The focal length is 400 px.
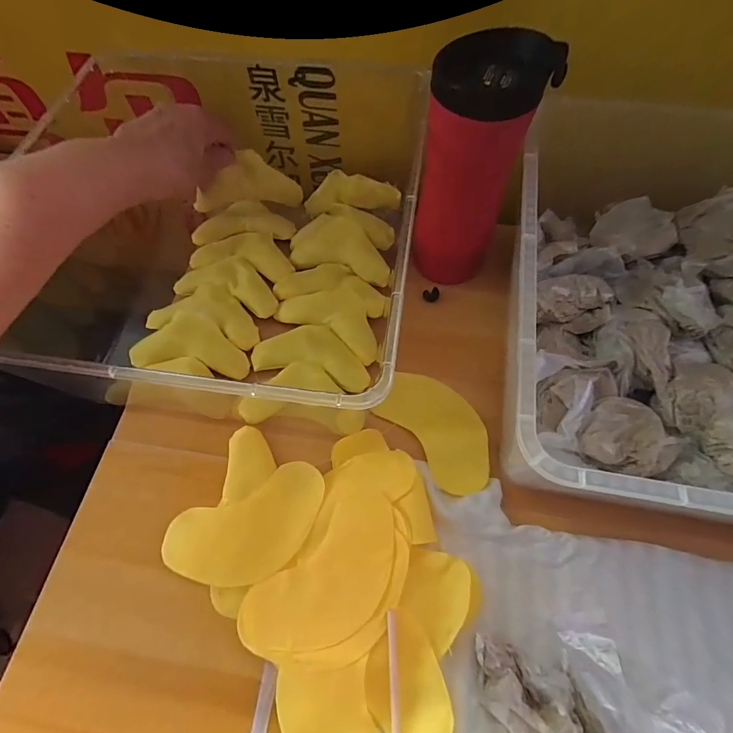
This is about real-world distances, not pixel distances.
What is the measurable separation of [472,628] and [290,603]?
127 millimetres

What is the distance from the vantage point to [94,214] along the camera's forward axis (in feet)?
0.82

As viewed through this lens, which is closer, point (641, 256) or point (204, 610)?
point (204, 610)

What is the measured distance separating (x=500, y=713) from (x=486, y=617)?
5.1 centimetres

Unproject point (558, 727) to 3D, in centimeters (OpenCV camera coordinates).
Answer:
(11.1, 20.9, 23.4)

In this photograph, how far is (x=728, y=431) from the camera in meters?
0.25

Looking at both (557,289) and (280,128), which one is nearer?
(557,289)

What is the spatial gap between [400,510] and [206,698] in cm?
17.7

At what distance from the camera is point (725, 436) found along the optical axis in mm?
251

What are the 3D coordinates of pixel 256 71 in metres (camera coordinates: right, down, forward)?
(-0.097, -0.261, 0.357)

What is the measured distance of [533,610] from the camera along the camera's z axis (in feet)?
0.93

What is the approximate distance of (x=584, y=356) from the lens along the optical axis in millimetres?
313

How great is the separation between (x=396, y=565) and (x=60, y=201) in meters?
0.30

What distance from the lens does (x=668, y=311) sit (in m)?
0.31

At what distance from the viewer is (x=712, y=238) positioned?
0.33 meters

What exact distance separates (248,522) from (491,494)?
186 mm

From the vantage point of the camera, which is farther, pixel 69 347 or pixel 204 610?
pixel 69 347

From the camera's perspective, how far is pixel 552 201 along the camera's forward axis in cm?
72.4

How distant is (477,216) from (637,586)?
306mm

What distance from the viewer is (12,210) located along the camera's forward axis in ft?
0.65

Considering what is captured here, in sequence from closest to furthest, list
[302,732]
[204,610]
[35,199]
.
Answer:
[35,199] < [302,732] < [204,610]

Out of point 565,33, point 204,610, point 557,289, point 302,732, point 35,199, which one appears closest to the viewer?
point 35,199

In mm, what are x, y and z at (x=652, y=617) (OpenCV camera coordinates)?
(198, 173, 279)
